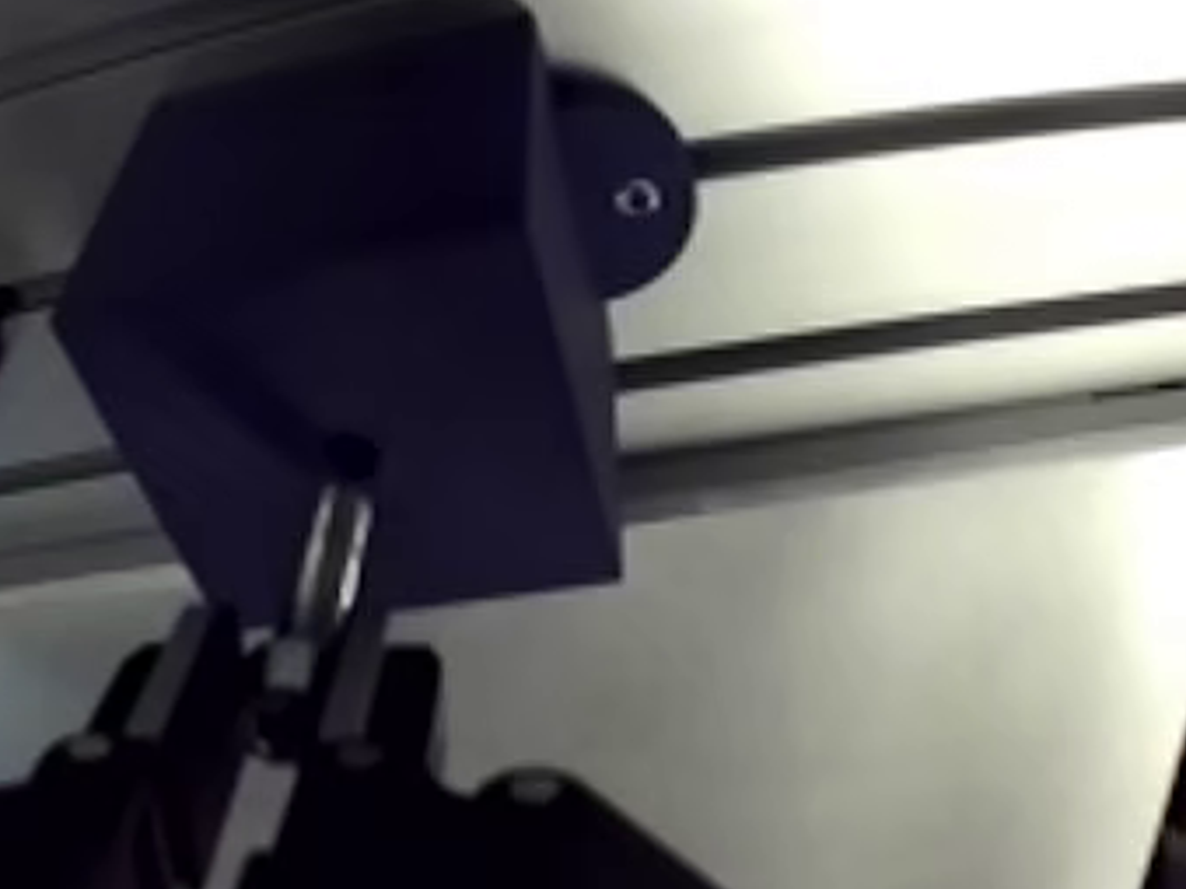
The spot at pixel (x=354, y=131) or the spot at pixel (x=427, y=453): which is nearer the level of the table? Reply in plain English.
The spot at pixel (x=354, y=131) is lower.
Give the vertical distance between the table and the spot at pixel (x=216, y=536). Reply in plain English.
It's 6.9 centimeters up.
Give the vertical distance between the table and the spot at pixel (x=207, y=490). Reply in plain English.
It's 6.9 centimeters up.
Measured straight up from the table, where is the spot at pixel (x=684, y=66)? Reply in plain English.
It's 0.0 centimeters up.
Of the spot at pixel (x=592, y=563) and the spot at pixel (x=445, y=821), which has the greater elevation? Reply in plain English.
It's the spot at pixel (x=445, y=821).
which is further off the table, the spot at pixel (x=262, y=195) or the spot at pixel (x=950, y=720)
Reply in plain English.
It's the spot at pixel (x=262, y=195).
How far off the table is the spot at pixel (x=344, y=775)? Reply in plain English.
Its height is 15.2 centimeters.
